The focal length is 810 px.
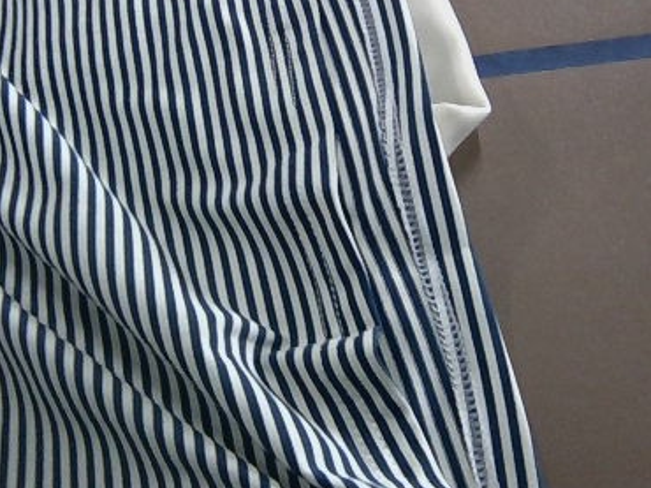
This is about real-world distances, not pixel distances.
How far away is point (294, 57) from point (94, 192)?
9.2 centimetres

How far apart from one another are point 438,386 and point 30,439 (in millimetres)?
141

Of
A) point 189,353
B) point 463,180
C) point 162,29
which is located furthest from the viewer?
point 162,29

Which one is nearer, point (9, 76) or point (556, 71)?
point (556, 71)

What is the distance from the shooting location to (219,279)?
0.970 feet

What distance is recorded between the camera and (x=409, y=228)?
0.278 m

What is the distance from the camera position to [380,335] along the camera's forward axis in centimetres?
27.5

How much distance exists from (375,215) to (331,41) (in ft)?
0.252

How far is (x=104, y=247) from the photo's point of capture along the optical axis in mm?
285

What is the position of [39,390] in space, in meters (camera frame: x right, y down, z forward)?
(-0.099, 0.050, 0.284)

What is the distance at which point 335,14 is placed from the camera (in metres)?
0.313

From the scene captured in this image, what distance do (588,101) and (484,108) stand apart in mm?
43

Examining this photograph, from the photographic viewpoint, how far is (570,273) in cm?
27.9

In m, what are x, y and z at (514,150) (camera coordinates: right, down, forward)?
(0.068, -0.034, 0.295)

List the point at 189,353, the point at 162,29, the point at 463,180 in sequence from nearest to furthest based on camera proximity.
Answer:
1. the point at 189,353
2. the point at 463,180
3. the point at 162,29

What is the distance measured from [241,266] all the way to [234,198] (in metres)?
0.025

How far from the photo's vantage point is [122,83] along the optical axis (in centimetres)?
32.0

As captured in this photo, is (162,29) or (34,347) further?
(162,29)

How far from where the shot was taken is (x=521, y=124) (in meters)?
0.297

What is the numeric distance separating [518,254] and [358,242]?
0.055m

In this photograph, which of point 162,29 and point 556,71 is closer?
point 556,71

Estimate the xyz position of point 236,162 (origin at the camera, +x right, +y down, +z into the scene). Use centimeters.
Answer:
(-3.3, -3.0, 30.2)

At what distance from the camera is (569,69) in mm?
301
